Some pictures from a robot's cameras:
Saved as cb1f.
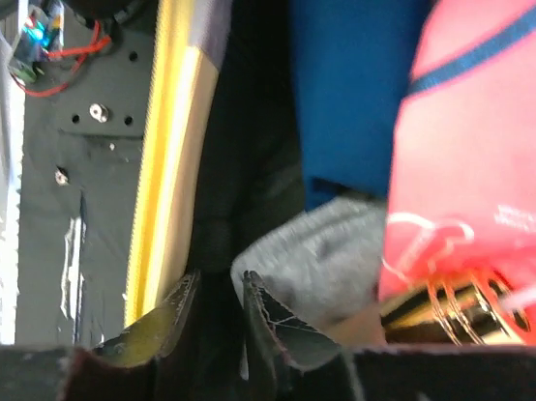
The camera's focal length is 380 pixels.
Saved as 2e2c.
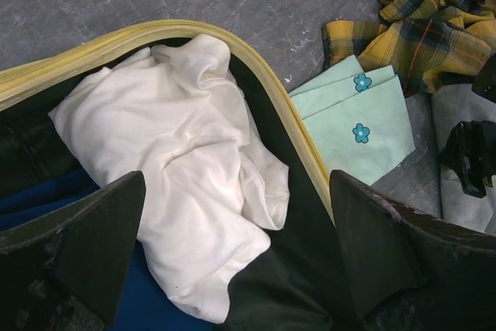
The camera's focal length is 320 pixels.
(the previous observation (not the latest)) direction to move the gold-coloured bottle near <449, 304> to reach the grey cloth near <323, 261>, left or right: left
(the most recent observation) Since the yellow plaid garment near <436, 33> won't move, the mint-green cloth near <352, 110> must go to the right in the image to meet it.
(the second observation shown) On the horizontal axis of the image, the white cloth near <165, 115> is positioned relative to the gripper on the left.
